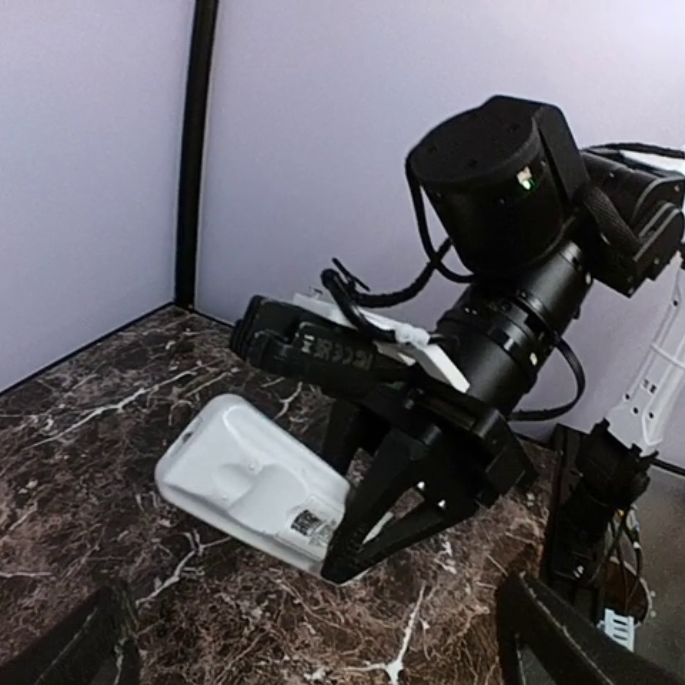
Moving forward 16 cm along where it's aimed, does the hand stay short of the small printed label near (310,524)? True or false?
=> False.
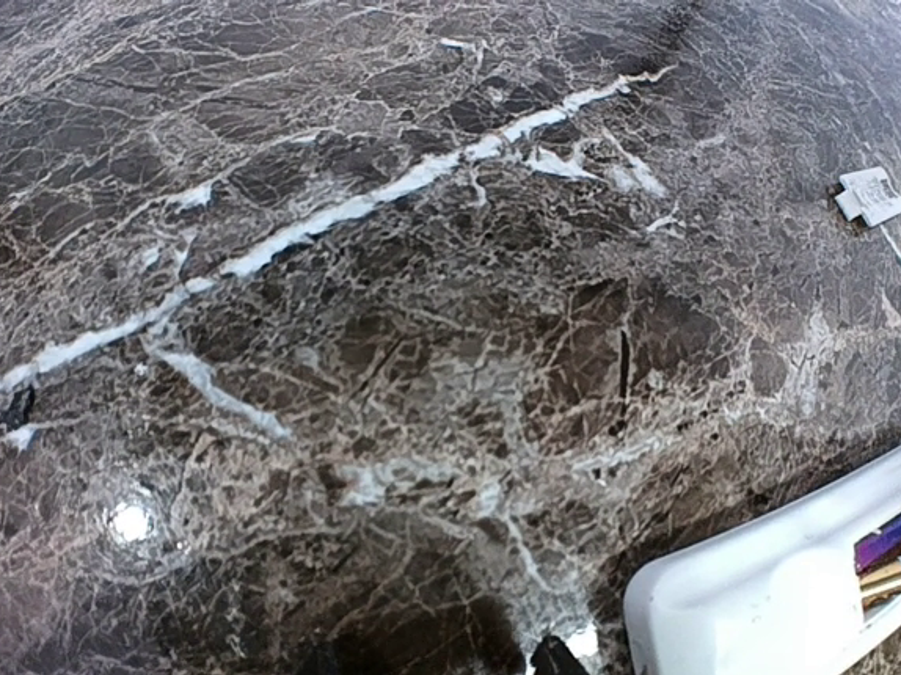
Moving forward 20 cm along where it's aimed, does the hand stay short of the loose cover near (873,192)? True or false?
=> False.
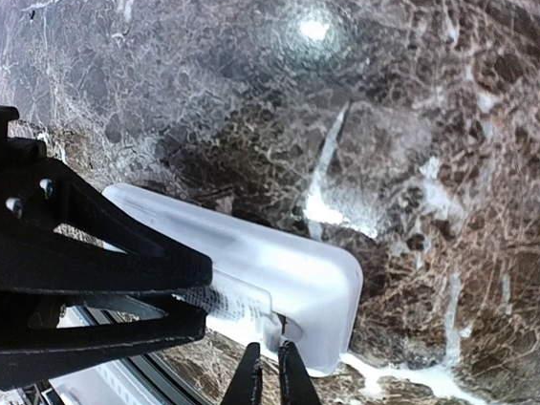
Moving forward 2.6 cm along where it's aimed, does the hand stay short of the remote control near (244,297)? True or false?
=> False.
